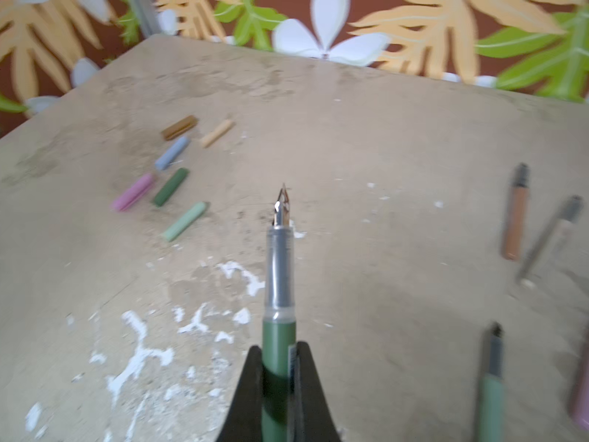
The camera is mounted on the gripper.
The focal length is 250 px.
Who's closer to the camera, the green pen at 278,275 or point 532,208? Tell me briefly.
Looks like the green pen at 278,275.
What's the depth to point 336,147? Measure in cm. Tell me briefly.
Looks like 33.8cm.
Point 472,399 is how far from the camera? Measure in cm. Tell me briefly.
Depth: 19.5cm.
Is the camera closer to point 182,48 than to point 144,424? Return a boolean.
False
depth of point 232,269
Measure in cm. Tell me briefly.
25.4cm or so.
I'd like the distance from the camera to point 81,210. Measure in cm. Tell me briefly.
About 30.6cm from the camera.
